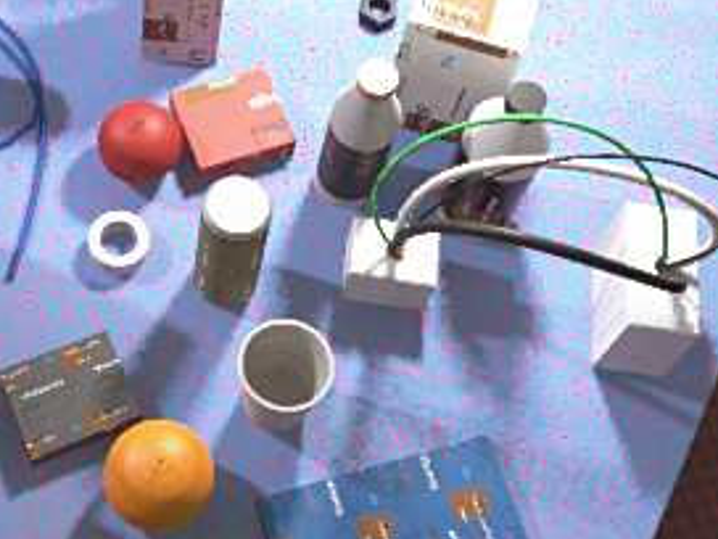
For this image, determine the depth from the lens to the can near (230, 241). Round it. 103 cm
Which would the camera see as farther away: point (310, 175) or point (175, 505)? point (310, 175)
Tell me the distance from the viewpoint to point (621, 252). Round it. 114 cm
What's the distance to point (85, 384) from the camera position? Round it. 108 cm
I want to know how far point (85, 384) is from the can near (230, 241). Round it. 17 cm
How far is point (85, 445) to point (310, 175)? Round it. 30 cm
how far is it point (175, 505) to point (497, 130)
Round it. 37 cm
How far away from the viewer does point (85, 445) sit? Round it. 108 cm
